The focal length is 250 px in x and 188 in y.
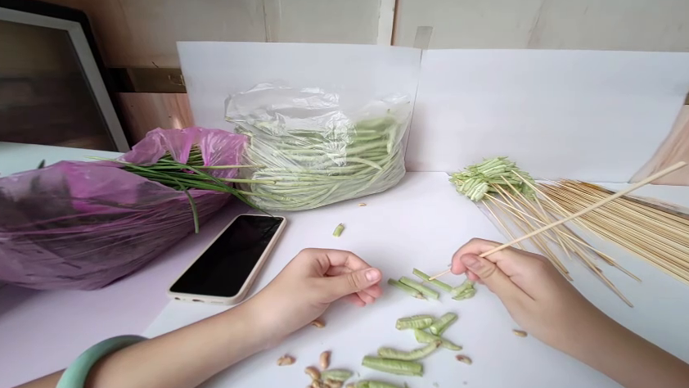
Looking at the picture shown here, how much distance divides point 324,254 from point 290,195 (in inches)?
7.11

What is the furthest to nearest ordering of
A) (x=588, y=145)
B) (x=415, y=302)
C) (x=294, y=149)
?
(x=588, y=145) → (x=294, y=149) → (x=415, y=302)

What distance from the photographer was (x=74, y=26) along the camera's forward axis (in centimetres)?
39.9

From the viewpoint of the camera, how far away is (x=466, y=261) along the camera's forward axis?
234mm

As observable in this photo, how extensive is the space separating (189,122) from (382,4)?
553mm

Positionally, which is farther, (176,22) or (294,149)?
(176,22)

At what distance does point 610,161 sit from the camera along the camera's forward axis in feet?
1.922

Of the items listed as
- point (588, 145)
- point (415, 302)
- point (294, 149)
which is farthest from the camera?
point (588, 145)

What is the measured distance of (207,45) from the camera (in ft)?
1.482

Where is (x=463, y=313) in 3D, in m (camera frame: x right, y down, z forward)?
(0.116, 0.151, 0.290)

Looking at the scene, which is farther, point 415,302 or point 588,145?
point 588,145

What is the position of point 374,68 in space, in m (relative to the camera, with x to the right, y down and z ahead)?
(0.062, -0.341, 0.466)

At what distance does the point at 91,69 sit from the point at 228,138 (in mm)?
433

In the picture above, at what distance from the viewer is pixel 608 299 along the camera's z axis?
317 millimetres

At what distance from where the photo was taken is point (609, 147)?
564mm

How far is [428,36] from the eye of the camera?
1.416ft

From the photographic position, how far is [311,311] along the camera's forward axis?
228mm

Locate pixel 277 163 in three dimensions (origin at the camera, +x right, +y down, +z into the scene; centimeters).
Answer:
(-10.5, -6.5, 39.5)

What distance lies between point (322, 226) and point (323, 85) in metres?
0.370

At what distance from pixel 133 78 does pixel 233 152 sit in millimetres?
474

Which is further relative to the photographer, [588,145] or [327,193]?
[588,145]

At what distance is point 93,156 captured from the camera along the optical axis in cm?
36.4

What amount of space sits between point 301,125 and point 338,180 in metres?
0.137
